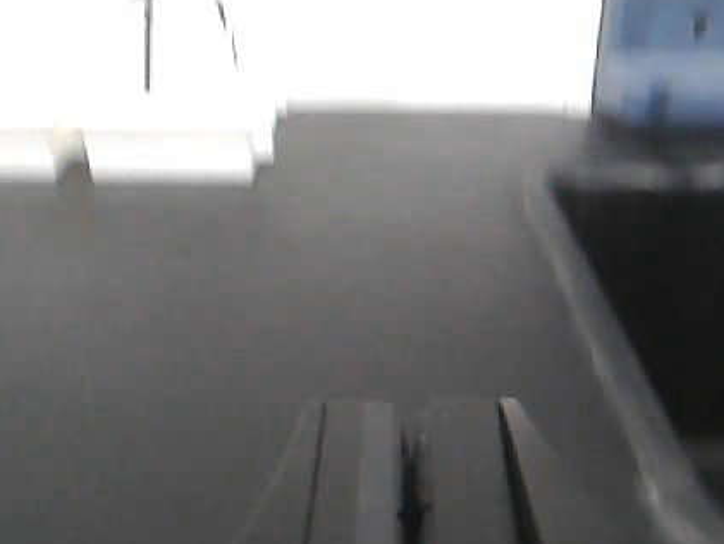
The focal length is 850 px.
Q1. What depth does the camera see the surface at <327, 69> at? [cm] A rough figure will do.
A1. The picture puts the surface at <327, 69> at a depth of 88 centimeters.

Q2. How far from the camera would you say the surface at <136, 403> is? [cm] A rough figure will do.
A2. The camera sees the surface at <136, 403> at a depth of 43 centimeters.

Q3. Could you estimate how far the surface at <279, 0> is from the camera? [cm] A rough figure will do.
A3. The range from the camera to the surface at <279, 0> is 84 centimeters.

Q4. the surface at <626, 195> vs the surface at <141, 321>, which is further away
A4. Between the surface at <626, 195> and the surface at <141, 321>, the greater distance from the camera belongs to the surface at <626, 195>.

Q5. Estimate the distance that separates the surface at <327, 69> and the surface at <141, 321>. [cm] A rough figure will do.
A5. The Euclidean distance from the surface at <327, 69> to the surface at <141, 321> measures 45 centimeters.

